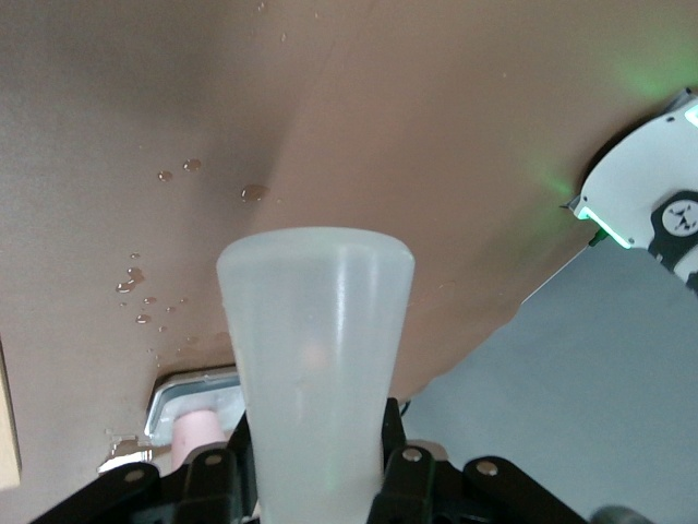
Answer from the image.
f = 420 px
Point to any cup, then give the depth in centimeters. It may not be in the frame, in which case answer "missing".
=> (196, 431), 52.3 cm
